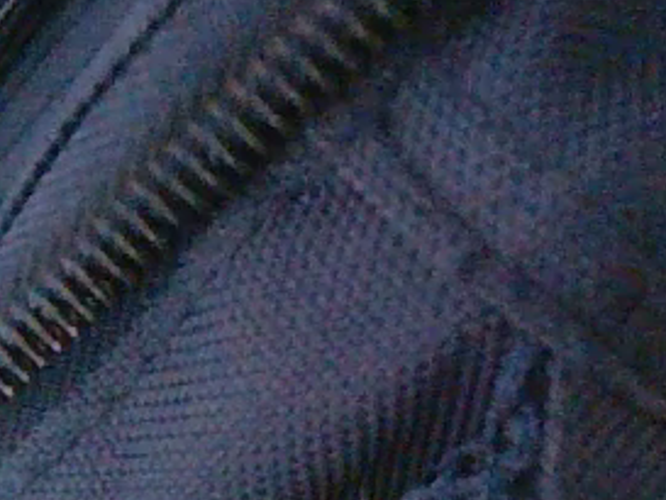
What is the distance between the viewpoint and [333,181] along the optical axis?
0.229 feet

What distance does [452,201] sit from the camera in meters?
0.06

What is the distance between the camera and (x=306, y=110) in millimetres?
68

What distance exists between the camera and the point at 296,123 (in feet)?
0.23

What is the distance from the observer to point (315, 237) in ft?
0.23

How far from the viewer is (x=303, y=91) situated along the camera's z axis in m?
0.07

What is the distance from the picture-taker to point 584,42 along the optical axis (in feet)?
0.20

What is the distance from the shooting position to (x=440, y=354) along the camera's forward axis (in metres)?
0.07
